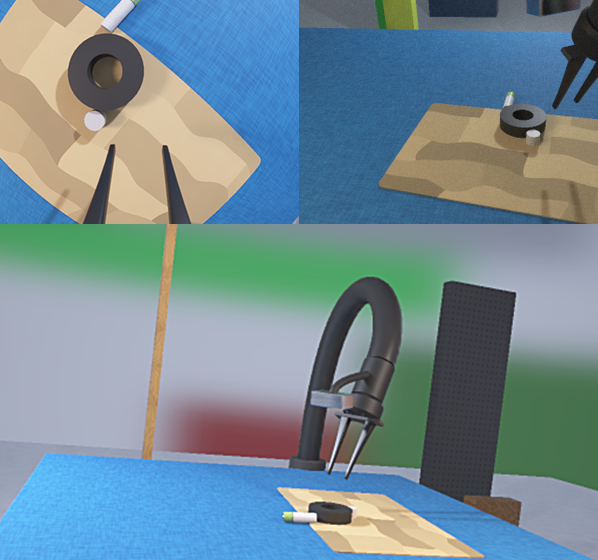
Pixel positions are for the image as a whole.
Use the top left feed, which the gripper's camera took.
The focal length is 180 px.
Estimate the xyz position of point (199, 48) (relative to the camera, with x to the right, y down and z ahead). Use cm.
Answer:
(5.3, -6.6, 17.1)

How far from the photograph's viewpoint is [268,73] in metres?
0.18

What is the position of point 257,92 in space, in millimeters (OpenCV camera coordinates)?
(129, -23, 182)

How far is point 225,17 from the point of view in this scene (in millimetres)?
167

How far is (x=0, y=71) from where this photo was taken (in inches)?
6.11

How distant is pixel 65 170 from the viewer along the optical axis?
17.9cm

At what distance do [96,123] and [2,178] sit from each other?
185 millimetres

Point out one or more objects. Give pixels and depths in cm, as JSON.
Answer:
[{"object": "cap", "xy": [95, 120], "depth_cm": 15.7}, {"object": "battery", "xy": [121, 10], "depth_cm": 14.5}]

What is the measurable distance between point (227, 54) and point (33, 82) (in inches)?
8.50

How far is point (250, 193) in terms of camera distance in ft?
0.67

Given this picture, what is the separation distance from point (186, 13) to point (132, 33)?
0.06m

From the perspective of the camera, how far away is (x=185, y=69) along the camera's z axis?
0.17m

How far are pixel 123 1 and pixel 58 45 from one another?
0.265 ft

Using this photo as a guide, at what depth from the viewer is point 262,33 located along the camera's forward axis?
17.2 centimetres

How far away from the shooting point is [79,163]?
0.585 feet
